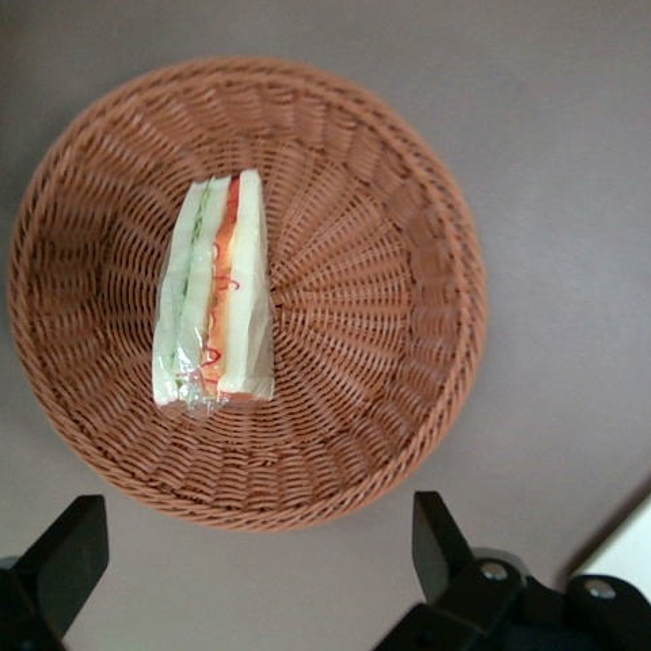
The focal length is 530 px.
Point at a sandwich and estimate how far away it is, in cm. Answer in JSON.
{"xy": [216, 292], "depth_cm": 27.9}
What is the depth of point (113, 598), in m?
0.43
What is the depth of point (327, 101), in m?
0.30
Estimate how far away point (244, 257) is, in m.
0.29
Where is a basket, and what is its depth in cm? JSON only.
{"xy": [433, 271], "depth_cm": 33.4}
